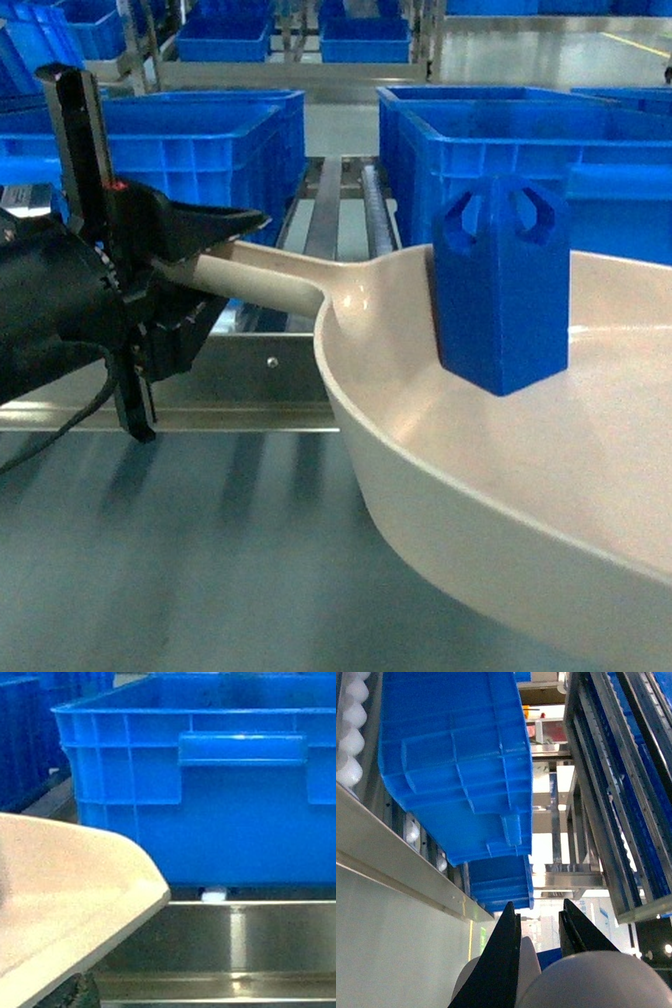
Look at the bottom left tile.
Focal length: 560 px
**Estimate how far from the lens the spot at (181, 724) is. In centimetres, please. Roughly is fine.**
45cm.

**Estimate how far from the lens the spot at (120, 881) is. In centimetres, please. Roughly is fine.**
31cm.

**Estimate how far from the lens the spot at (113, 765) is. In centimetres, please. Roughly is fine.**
49cm.

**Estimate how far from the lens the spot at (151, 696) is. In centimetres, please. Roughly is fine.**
82cm.

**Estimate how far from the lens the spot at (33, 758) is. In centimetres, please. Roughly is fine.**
91cm.

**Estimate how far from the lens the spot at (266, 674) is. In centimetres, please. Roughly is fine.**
87cm.

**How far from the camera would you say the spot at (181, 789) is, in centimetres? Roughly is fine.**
48cm.

